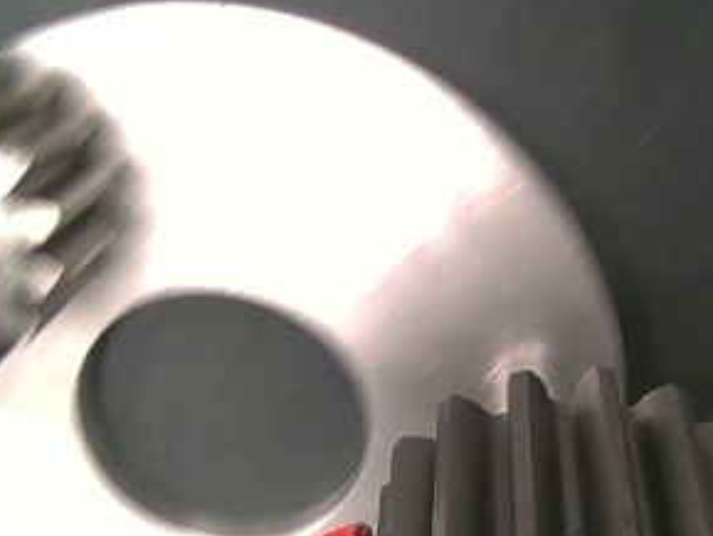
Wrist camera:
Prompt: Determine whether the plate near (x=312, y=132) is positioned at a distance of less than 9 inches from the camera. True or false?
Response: true

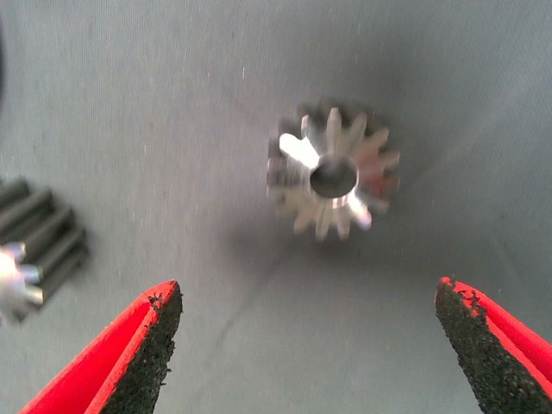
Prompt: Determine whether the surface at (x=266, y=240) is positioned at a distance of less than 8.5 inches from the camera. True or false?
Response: true

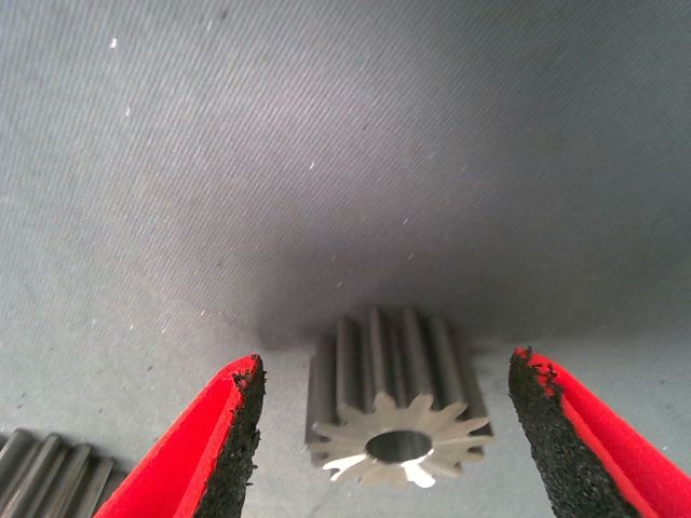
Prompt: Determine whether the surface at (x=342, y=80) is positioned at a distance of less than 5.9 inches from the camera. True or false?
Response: true

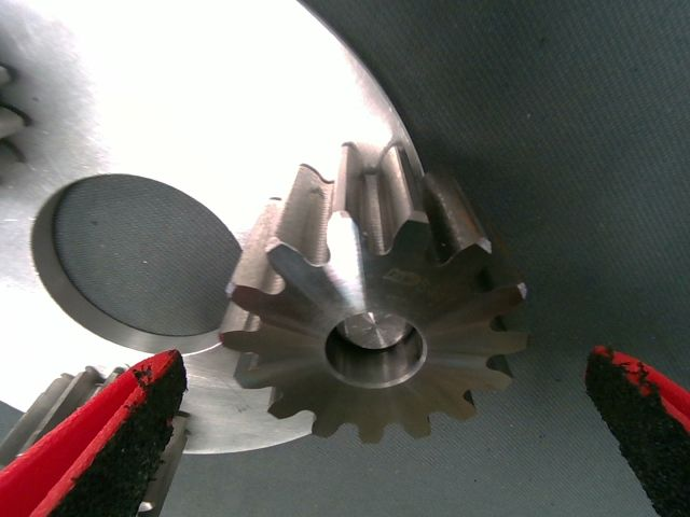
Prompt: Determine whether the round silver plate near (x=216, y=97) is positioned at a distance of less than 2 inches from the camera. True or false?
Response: false

